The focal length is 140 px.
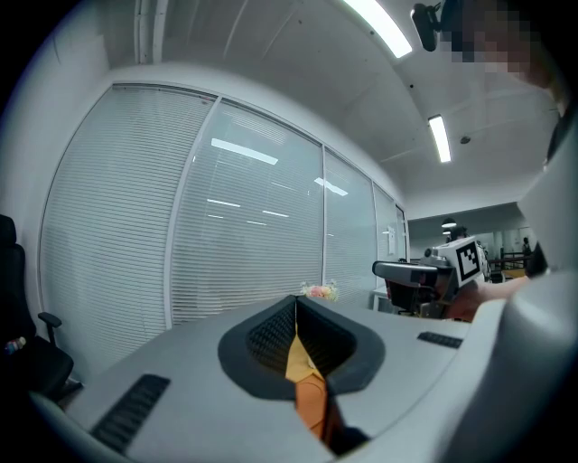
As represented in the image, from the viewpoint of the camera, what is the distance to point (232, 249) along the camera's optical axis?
793 mm

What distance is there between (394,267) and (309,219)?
0.957 metres

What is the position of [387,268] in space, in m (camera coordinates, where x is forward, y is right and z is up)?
(0.191, 0.159, -0.062)

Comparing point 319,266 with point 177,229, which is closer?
point 177,229

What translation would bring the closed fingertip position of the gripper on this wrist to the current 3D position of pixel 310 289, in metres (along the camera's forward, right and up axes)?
(0.393, 0.069, -0.179)

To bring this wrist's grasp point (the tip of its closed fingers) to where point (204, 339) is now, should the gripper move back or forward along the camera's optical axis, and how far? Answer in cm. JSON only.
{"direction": "back", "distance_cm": 5.4}

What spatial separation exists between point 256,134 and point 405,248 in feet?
12.741

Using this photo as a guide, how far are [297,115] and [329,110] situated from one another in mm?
769

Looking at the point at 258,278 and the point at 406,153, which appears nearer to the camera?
the point at 258,278

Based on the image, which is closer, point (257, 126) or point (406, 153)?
point (257, 126)

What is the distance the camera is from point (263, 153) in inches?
38.27

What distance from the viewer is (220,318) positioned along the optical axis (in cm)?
7.2

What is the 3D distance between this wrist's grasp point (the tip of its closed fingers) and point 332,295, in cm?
44.0

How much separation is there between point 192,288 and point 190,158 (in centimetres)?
77.4

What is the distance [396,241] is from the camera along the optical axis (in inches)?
90.01

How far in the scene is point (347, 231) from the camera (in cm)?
139.5

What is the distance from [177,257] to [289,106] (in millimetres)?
1708

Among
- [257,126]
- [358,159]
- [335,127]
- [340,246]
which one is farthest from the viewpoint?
[358,159]

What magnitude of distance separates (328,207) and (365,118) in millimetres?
2141

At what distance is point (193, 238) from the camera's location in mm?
682

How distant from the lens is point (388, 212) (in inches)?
86.52

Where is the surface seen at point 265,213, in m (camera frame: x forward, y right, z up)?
(0.930, -0.175, 0.113)

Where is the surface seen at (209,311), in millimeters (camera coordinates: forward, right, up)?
(669, -475, -482)

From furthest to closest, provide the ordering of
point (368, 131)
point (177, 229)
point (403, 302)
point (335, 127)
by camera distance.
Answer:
point (368, 131) > point (335, 127) > point (177, 229) > point (403, 302)

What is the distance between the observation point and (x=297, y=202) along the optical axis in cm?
108.8

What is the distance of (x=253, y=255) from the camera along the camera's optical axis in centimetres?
85.6

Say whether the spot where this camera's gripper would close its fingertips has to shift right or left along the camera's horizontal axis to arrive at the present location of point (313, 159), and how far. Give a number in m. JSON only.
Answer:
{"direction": "right", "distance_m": 0.225}
